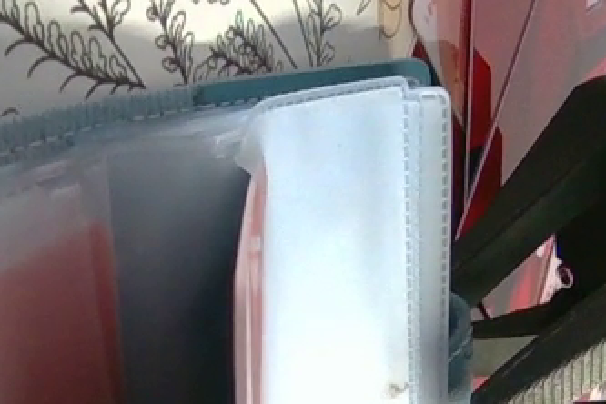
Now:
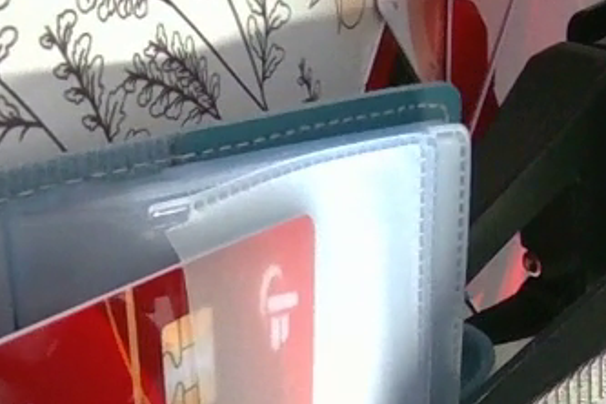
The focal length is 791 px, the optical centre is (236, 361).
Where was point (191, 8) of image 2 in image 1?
[264, 1]
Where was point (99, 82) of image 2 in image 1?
[189, 56]
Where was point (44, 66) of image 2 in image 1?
[148, 35]
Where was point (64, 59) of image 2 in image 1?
[163, 31]
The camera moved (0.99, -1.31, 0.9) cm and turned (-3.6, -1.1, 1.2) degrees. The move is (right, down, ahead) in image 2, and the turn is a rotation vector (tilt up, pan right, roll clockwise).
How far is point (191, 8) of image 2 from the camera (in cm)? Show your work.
Same point in image 1: (264, 1)
Lens distortion: small
Corrected for the turn = (264, 1) rotated by (3.6, 1.1, -1.2) degrees = (272, -62)
Shift in x = 272 - 191 = 81 px
Pixels from centre = 272 - 236 = 36 px
Depth = (focal length * move right - pixels from centre * move ahead) / shift = (791 * 0.99 - 36 * 0.9) / 81 = (783.09 - 32.4) / 81 = 750.69 / 81 = 9.3 cm
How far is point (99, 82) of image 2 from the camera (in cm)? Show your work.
Same point in image 1: (189, 56)
Lens distortion: small
Corrected for the turn = (189, 56) rotated by (3.6, 1.1, -1.2) degrees = (196, -1)
Shift in x = 196 - 99 = 97 px
Pixels from centre = 196 - 236 = -40 px
Depth = (focal length * move right - pixels from centre * move ahead) / shift = (791 * 0.99 - (-40) * 0.9) / 97 = (783.09 - (-36)) / 97 = 819.09 / 97 = 8.4 cm
